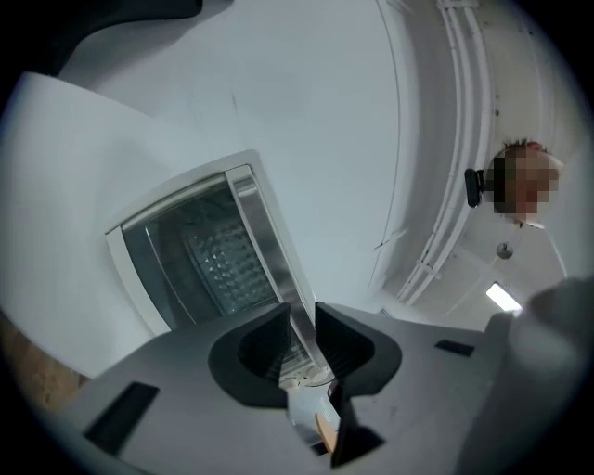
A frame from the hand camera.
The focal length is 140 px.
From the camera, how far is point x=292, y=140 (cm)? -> Maybe 55.1 centimetres.
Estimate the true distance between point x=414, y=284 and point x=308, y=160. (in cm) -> They're about 233.5 centimetres apart.
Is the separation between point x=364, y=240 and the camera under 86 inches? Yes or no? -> yes
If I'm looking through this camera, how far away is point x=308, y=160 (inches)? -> I'd say 24.8 inches.
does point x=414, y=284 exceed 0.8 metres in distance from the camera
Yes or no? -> yes
